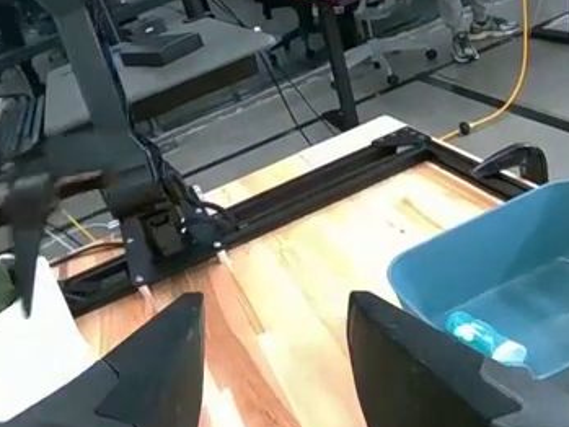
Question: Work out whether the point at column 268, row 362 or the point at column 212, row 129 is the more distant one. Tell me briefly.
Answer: Farther: the point at column 212, row 129

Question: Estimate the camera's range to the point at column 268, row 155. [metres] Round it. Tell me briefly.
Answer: I'd say 2.97 metres.

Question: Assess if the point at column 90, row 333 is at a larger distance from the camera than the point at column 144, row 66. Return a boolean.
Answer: False

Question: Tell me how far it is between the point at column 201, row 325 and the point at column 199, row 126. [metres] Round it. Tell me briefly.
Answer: That's roughly 3.64 metres.

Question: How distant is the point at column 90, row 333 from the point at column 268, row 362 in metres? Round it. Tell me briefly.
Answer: Roughly 0.24 metres in a straight line.

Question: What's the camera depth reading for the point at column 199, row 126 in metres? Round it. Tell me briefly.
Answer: I'd estimate 3.63 metres.

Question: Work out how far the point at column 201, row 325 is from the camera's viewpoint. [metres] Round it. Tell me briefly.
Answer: The depth is 0.10 metres.

